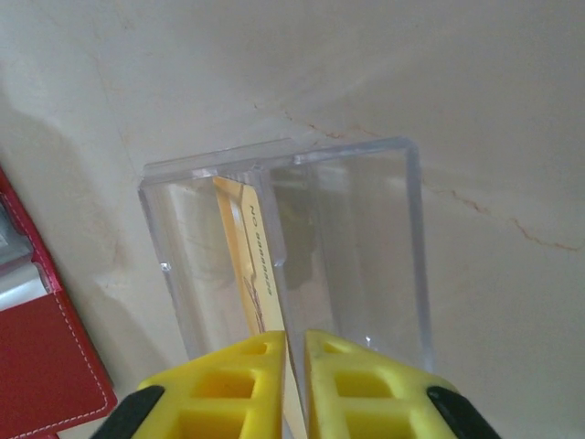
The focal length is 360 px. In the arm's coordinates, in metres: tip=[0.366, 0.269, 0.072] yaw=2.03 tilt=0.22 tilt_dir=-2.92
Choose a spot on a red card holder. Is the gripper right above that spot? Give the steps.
Red card holder: pixel (56, 386)
Going straight down, the gripper lands at: (288, 270)
Gap right in the image: about -0.097 m
Gap up in the image: about -0.049 m
Image right, in the arm's axes = (cos(yaw), sin(yaw)) = (cos(2.03), sin(2.03)) = (-0.443, 0.896)
Image up, in the arm's axes = (-sin(yaw), cos(yaw)) = (-0.896, -0.443)
Move = gap right * image right + gap up * image up = -0.097 * (-0.443, 0.896) + (-0.049) * (-0.896, -0.443) = (0.087, -0.065) m
Target = tip + move = (0.366, 0.269) + (0.087, -0.065) = (0.453, 0.204) m
Length of the move = sqrt(0.087^2 + (-0.065)^2) = 0.109 m
Lined up (within 0.02 m)? 0.109 >= 0.02, so no
